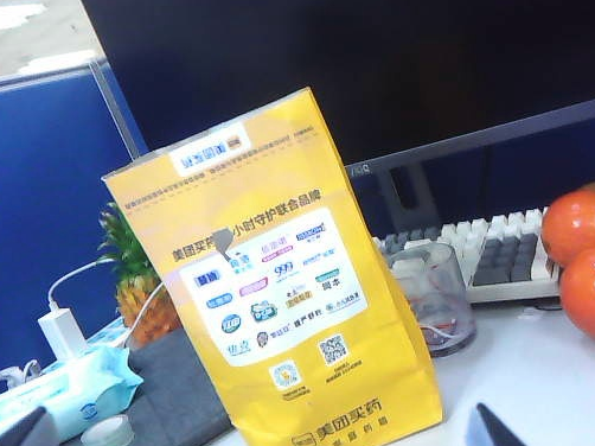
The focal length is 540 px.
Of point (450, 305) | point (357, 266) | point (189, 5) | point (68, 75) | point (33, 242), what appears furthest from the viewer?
point (68, 75)

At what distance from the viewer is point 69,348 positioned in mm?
823

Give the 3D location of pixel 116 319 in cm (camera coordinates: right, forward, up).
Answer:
(-30.6, 93.3, -16.3)

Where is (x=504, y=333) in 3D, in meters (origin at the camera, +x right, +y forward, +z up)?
(0.198, 0.517, -0.106)

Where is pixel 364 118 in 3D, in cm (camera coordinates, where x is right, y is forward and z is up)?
(7.4, 58.6, 11.5)

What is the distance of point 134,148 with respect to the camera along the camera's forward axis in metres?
1.027

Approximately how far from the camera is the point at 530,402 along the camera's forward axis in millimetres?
419

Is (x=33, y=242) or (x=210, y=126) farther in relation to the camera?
(x=33, y=242)

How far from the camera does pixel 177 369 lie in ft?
2.170

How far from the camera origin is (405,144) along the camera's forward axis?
0.575 metres

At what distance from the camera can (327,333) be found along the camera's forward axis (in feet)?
1.334

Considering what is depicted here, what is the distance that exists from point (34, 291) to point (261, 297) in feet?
1.948

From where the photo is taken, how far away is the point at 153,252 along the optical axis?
1.264ft

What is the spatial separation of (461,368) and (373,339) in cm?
12.9

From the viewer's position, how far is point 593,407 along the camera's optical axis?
1.283 feet

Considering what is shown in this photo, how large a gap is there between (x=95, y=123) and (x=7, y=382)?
448 millimetres

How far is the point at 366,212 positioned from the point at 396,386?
386 mm

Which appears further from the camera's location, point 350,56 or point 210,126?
point 210,126

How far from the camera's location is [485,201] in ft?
2.235

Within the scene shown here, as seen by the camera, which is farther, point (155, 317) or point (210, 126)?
point (155, 317)

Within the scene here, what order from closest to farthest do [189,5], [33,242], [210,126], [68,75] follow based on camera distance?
[189,5]
[210,126]
[33,242]
[68,75]

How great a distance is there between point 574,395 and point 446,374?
0.371 feet

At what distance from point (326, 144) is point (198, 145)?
0.088m
